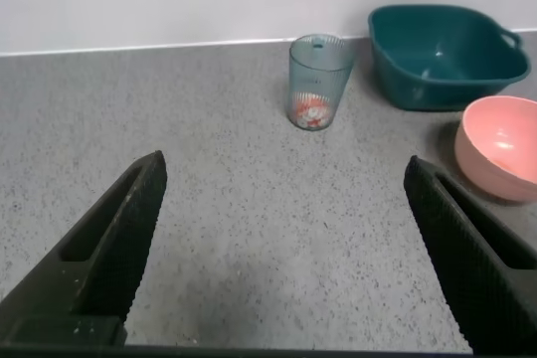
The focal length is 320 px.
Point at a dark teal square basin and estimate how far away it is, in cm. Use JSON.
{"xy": [447, 55], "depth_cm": 56.7}
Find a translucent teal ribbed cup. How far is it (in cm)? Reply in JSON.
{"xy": [319, 82], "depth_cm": 39.7}
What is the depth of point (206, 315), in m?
0.318
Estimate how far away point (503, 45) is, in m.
0.483
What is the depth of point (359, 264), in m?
0.352
